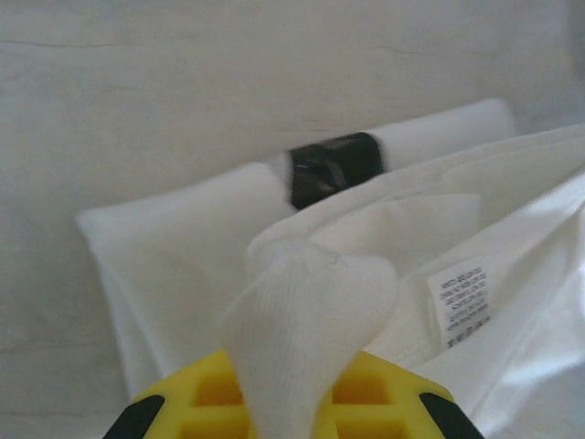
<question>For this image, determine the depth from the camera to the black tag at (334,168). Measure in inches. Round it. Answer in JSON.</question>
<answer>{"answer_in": 6}</answer>
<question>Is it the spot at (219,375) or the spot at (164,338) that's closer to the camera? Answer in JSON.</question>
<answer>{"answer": "spot at (219,375)"}</answer>
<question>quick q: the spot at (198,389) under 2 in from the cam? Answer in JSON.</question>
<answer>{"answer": false}</answer>
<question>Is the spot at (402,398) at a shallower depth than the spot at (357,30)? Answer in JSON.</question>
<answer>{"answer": true}</answer>
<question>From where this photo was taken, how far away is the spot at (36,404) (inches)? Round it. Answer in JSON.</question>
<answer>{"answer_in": 4}</answer>
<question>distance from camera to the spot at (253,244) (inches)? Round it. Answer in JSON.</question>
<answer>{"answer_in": 6}</answer>
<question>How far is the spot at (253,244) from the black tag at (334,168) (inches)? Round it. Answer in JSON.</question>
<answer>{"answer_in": 2}</answer>
